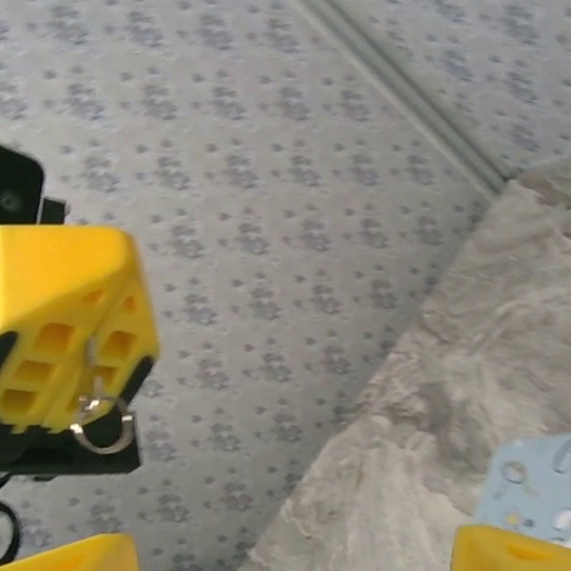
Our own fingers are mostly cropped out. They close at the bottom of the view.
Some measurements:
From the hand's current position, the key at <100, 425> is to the left.
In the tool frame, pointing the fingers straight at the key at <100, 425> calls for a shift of 6.2 cm left and 3.0 cm down.
